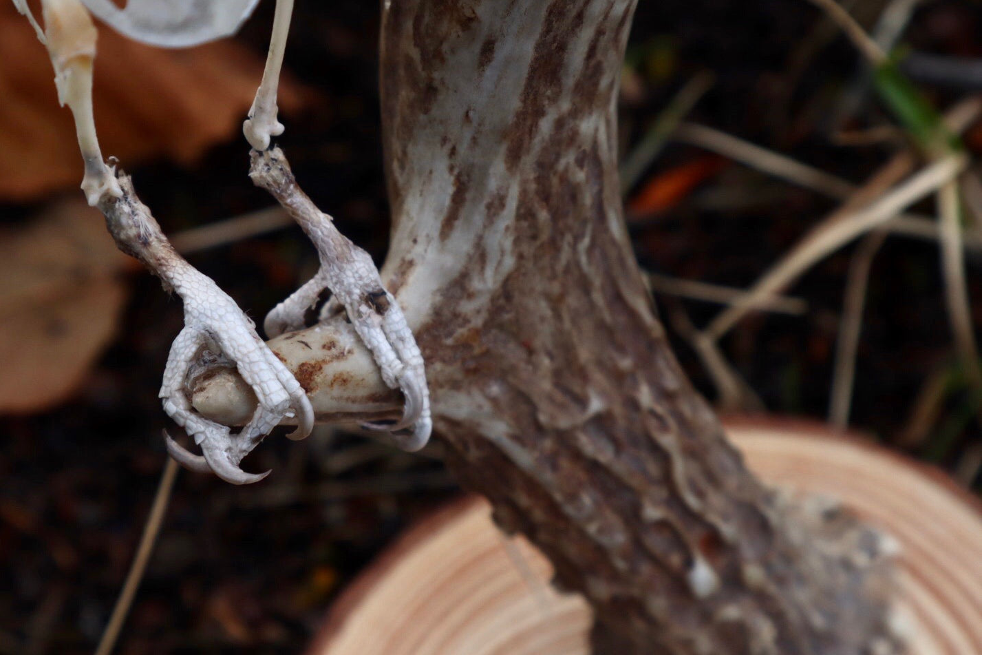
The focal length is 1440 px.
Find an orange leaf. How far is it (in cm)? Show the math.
Pixel: (674, 186)
Edges: (629, 211), (721, 158)
Size in pixels = √((721 - 629)² + (211 - 158)²) = 106 px
Actual size ≈ 2.1 cm
Depth = focal length × actual size / size in pixels = 1440 × 2.1 / 106 = 28.5 cm
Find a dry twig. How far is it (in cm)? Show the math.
Pixel: (852, 327)
Edges: (834, 425), (872, 233)
Size in pixels = √((872 - 834)² + (425 - 233)²) = 196 px
Actual size ≈ 3.6 cm
Depth = focal length × actual size / size in pixels = 1440 × 3.6 / 196 = 26.4 cm
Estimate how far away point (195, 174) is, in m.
0.286
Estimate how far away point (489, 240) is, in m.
0.133
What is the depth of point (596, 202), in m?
0.140
